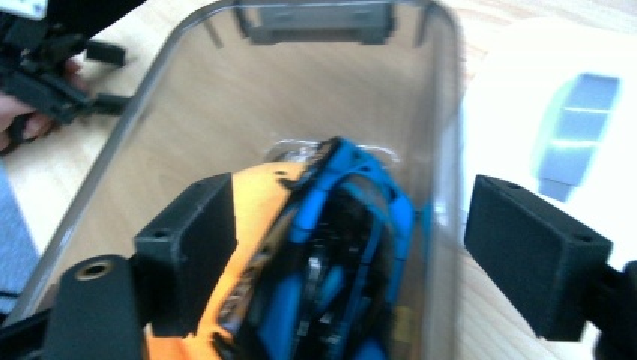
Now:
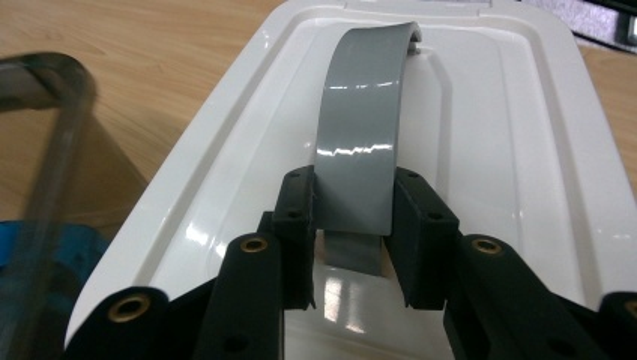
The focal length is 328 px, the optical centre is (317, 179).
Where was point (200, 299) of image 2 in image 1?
on the gripper
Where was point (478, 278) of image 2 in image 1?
on the gripper
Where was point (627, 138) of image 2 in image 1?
out of view
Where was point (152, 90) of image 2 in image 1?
hidden
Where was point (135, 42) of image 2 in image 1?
out of view
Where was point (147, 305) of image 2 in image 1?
on the gripper
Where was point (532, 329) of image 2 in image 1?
on the gripper
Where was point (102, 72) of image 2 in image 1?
hidden
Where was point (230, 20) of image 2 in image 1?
out of view
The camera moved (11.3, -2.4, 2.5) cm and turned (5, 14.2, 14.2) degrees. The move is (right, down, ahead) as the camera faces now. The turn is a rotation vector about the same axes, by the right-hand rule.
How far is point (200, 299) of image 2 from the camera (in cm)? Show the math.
Match in image 1: it moves with the camera, so can't triangulate
Estimated depth ≈ 6.6 cm
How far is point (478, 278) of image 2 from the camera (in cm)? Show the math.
Match in image 1: it moves with the camera, so can't triangulate
Estimated depth ≈ 6.0 cm
